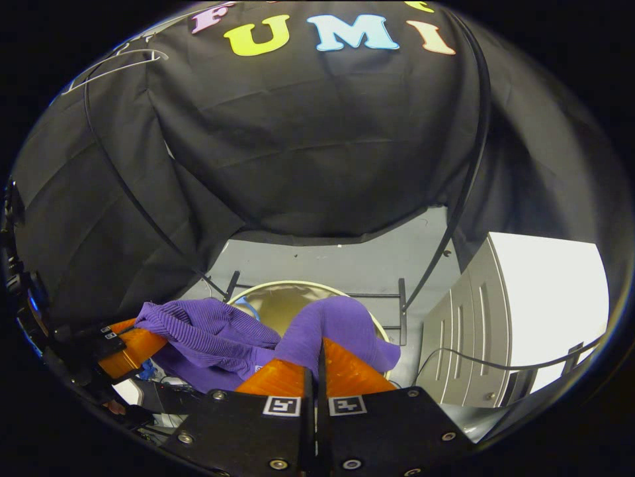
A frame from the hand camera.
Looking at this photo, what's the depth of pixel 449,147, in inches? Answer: 29.7
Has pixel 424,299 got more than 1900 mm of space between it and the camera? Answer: no
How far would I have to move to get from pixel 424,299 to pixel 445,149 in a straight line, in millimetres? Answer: 772
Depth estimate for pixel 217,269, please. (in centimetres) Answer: 113.6
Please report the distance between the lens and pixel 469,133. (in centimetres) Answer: 66.2
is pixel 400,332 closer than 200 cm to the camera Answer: yes
